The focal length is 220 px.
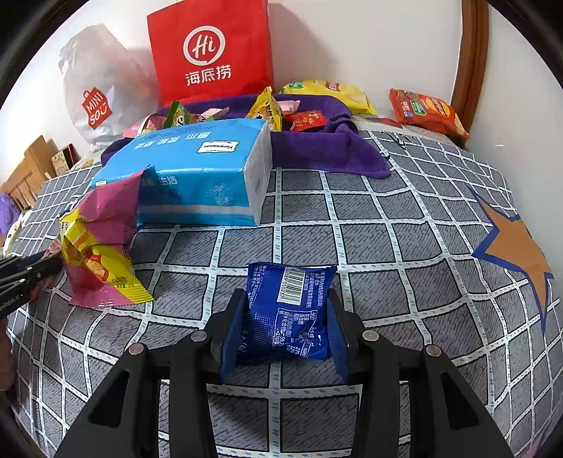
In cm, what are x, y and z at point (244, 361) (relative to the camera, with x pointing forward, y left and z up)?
(9.5, 2.1, -6.1)

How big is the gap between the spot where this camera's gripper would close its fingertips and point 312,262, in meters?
0.03

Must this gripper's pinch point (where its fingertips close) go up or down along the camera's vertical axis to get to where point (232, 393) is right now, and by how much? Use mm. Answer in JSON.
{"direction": "down", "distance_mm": 38}

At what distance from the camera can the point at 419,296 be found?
118 mm

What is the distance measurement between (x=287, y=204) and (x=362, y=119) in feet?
0.89

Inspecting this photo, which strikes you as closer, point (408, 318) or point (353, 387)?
point (353, 387)

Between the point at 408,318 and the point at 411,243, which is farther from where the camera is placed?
the point at 411,243

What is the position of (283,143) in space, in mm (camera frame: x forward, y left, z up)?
(193, 3, 91)

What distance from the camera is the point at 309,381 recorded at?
0.09 meters

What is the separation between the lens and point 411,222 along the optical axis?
157 mm

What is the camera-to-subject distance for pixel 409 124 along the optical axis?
34.6cm

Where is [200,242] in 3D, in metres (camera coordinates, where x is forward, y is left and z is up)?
(0.152, 0.063, -0.002)

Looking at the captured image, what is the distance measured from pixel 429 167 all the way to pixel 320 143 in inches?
6.01

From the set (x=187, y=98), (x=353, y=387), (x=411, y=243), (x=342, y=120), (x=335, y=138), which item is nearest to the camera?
(x=353, y=387)

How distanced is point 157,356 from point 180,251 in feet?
0.31

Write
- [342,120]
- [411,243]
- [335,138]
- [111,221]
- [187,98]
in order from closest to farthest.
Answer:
[111,221], [411,243], [335,138], [342,120], [187,98]

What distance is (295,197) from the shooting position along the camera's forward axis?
0.18 metres

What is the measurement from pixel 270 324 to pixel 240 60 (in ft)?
1.31

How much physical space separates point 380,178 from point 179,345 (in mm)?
215

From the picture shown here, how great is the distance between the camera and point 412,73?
33.2cm

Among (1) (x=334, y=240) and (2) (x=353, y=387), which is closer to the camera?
(2) (x=353, y=387)

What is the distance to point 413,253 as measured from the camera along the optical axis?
0.14m

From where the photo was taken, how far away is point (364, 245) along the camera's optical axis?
0.15 meters

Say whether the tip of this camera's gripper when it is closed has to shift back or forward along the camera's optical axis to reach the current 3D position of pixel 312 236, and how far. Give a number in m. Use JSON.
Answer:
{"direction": "forward", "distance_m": 0.023}

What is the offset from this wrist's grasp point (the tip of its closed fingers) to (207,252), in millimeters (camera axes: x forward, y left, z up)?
(17, 56, 27)

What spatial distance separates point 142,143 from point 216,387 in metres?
0.20

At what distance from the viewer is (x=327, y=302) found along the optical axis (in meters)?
0.11
